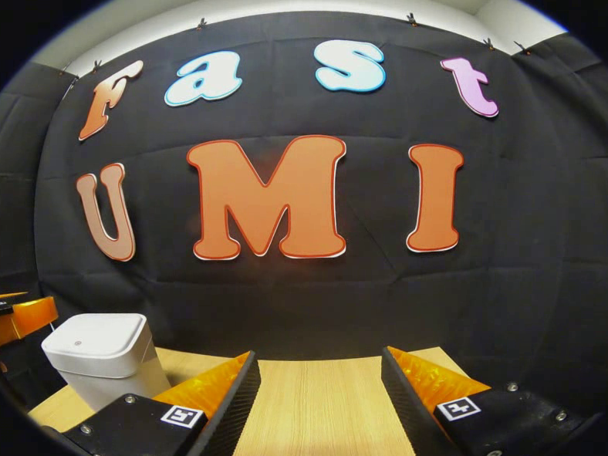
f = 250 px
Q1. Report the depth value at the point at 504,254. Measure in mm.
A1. Roughly 726 millimeters

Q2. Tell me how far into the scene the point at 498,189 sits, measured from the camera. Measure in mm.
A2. Roughly 695 millimeters

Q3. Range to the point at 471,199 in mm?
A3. Roughly 697 millimeters

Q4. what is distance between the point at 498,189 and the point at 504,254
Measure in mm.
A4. Roughly 281 millimeters

